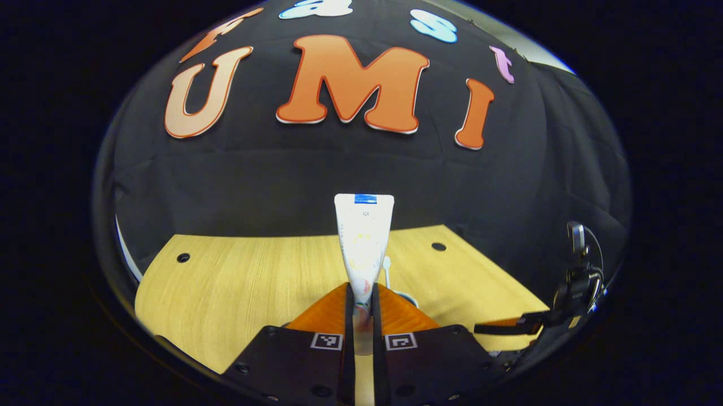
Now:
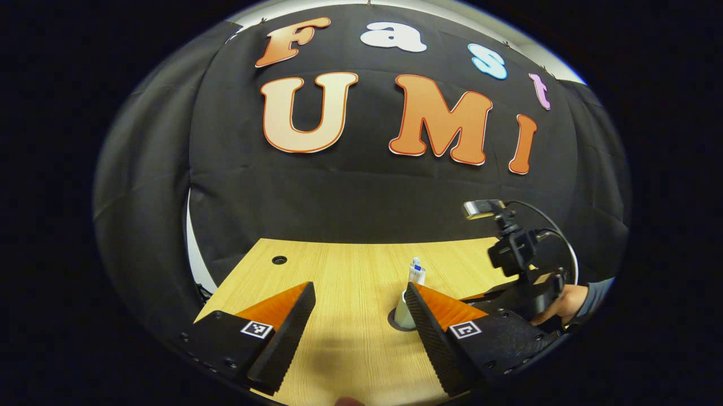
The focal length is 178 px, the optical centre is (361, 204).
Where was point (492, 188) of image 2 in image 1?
[432, 165]
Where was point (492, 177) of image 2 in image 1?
[431, 150]
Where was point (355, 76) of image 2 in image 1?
[249, 49]
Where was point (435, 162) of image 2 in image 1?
[343, 130]
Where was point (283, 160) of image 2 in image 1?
[179, 148]
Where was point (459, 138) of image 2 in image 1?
[377, 98]
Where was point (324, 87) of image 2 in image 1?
[218, 66]
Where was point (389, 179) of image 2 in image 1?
[281, 155]
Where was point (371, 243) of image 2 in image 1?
[279, 236]
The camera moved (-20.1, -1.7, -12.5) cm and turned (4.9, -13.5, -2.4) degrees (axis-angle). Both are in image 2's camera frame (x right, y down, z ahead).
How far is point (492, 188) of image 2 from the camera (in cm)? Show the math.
Same point in image 1: (432, 165)
Lens distortion: too large to triangulate
Estimated depth ≈ 62.8 cm
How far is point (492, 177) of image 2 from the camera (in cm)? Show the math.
Same point in image 1: (431, 150)
Lens distortion: too large to triangulate
Estimated depth ≈ 60.3 cm
